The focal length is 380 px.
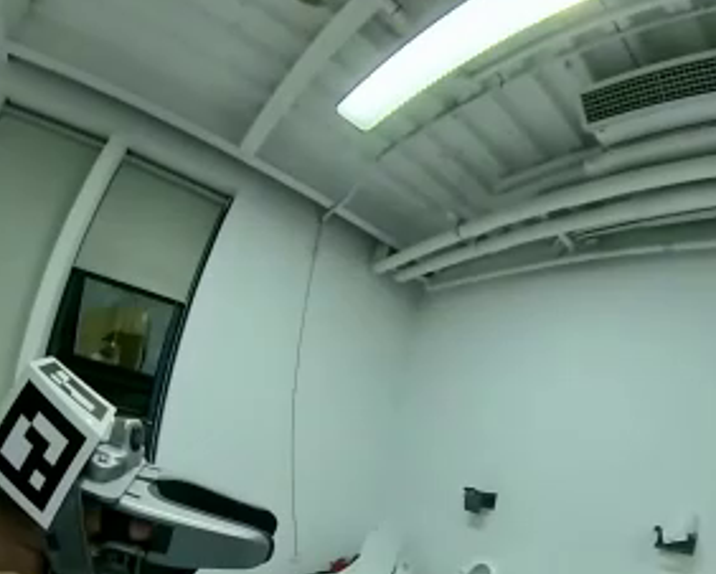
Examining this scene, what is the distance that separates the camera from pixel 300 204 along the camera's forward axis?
311.8 centimetres

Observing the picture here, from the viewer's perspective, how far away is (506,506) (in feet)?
5.789

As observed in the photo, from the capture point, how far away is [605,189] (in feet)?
5.219

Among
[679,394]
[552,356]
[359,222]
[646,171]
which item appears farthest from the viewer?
[359,222]

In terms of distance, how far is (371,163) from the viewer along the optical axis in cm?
271.1

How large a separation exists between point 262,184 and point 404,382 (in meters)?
1.783

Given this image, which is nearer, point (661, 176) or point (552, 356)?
point (661, 176)

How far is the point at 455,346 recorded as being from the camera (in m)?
2.740

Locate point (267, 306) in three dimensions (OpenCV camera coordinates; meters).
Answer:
(-0.602, 0.112, 2.842)

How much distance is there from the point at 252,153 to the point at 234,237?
1.742 ft

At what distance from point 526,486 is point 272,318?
198.7 cm

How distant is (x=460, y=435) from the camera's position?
2.311m

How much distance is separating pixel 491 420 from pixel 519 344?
1.675ft

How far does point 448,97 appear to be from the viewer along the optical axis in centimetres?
207.7

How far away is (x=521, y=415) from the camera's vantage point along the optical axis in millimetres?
1960

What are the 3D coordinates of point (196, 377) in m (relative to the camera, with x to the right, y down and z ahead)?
(-1.015, 0.488, 2.521)

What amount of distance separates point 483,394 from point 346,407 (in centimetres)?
108.2

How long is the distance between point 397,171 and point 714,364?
7.272 feet

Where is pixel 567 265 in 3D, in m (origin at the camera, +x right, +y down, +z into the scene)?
(1.220, -0.202, 2.187)

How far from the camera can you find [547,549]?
142.8cm

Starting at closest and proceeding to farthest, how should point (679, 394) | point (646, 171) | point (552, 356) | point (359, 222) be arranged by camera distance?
point (679, 394) < point (646, 171) < point (552, 356) < point (359, 222)

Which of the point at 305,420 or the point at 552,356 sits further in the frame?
the point at 305,420

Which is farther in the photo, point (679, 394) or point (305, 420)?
point (305, 420)
